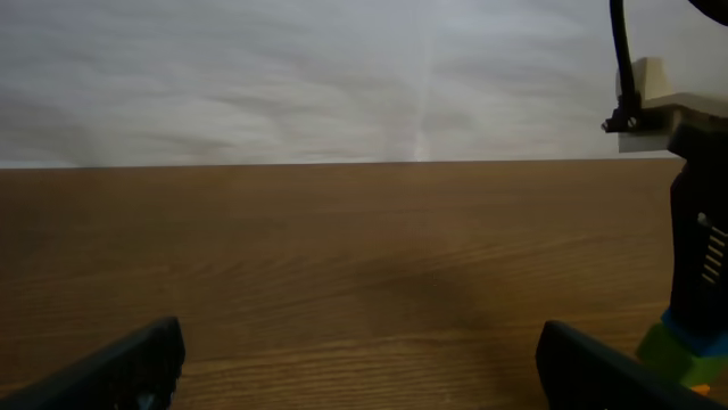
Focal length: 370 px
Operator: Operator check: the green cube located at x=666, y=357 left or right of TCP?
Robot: Right
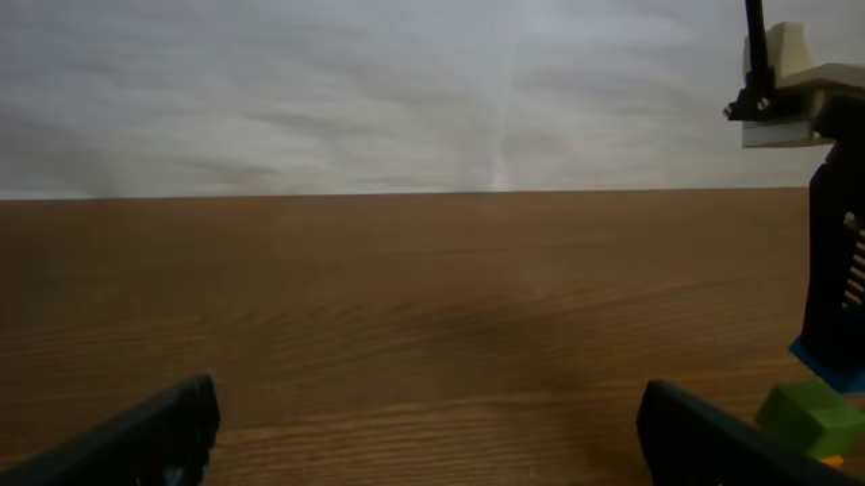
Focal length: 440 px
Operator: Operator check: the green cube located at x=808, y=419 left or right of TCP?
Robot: Right
